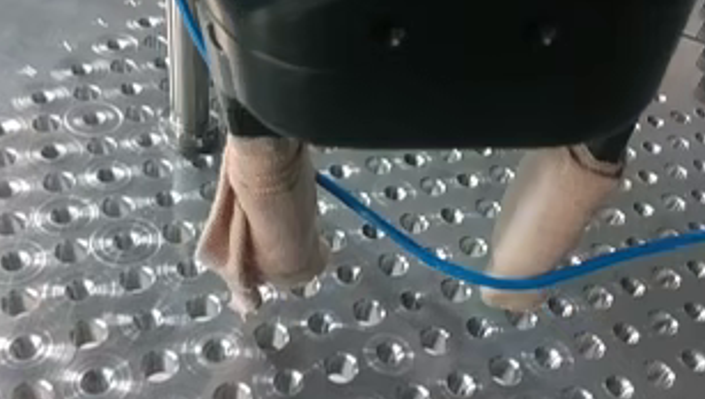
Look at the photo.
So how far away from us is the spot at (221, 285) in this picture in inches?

7.6 inches.

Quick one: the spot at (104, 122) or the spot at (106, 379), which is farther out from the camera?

The spot at (104, 122).

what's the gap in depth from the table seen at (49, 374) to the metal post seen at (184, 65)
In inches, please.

1.8 inches.

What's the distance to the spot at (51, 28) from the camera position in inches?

10.6 inches.

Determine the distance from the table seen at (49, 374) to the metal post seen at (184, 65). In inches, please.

3.8 inches.

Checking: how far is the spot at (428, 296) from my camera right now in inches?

7.9 inches.

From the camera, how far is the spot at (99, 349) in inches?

6.8 inches.

